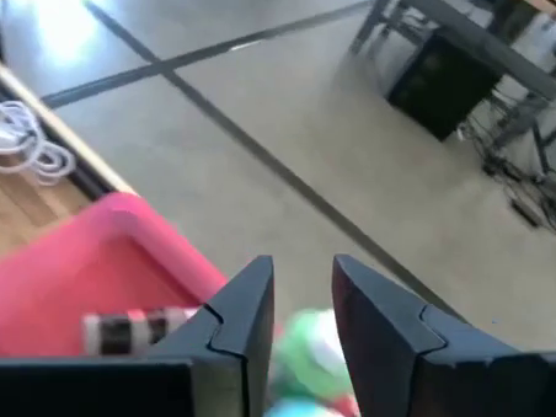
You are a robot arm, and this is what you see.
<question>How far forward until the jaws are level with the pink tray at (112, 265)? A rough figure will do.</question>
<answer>0.22 metres</answer>
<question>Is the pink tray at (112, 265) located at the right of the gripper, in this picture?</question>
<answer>no</answer>
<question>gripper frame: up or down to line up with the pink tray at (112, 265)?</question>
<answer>down</answer>
